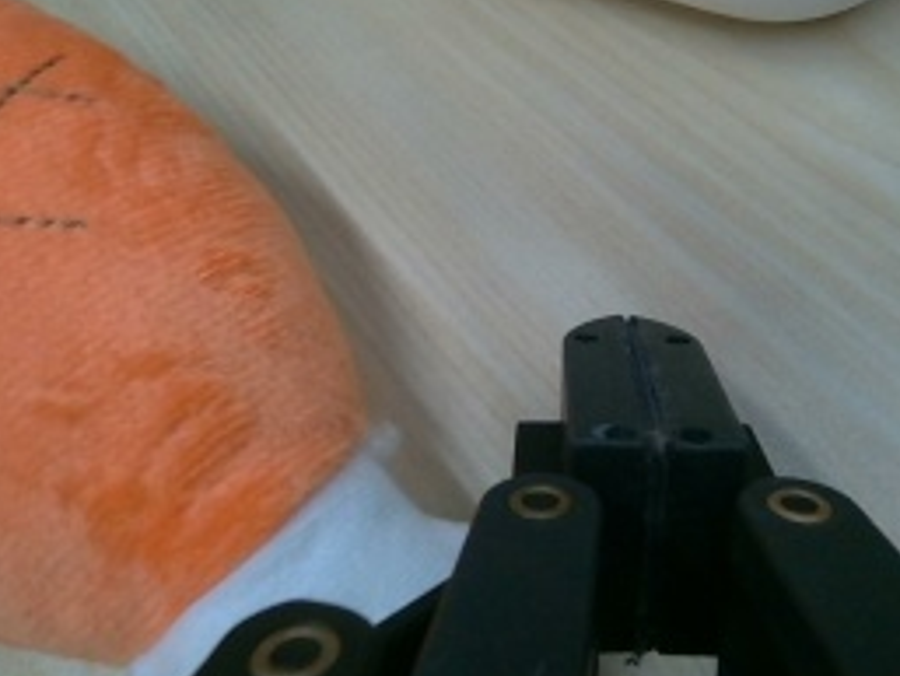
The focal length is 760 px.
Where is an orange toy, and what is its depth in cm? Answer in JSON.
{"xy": [89, 415], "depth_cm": 8.6}
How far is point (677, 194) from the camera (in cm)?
13.9
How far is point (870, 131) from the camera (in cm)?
14.3
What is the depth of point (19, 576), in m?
0.08
